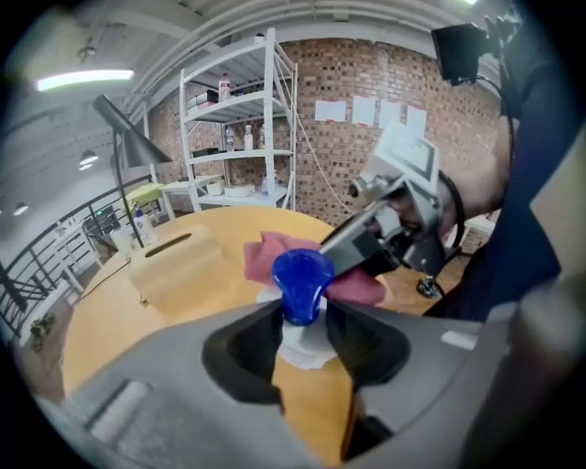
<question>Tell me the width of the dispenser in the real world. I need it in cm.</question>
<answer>4.1 cm.</answer>
